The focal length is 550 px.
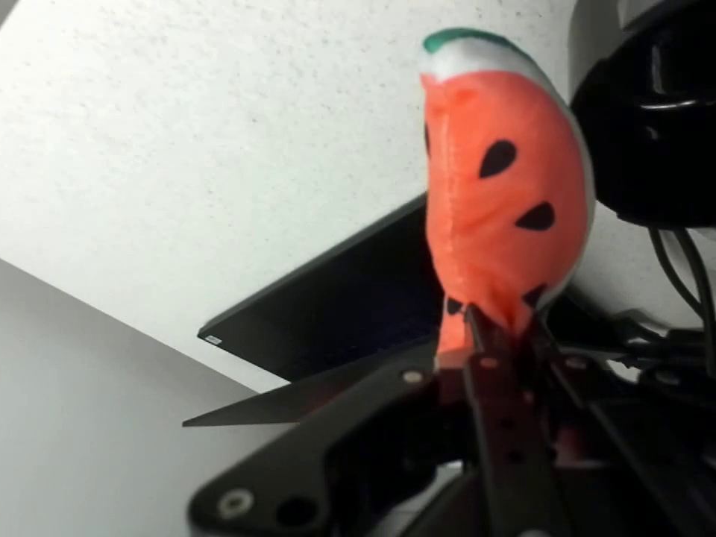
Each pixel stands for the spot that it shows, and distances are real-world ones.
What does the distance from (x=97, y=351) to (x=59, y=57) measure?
39.3 centimetres

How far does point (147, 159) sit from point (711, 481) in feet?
1.307

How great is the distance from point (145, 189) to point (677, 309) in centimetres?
42.2

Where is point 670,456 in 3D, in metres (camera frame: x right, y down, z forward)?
(0.050, 0.030, 0.084)

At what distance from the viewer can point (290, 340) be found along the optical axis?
55.7 cm

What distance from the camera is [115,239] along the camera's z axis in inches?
19.72

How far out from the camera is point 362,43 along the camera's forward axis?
11.37 inches

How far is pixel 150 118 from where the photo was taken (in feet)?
1.209

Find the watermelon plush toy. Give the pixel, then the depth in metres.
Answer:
[508,178], 0.136 metres

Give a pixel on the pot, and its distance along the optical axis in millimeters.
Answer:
(708, 164), 243 millimeters

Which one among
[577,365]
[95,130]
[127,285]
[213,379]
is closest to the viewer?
[577,365]

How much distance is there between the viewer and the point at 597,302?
0.427 m

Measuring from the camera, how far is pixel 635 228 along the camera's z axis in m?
0.353

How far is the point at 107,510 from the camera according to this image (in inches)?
25.08

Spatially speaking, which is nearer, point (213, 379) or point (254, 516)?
point (254, 516)

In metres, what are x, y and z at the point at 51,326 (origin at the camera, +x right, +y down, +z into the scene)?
(-0.330, 0.062, 0.616)

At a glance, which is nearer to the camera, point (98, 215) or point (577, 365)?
point (577, 365)

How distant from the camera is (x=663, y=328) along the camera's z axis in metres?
0.434

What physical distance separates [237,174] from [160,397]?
404 millimetres
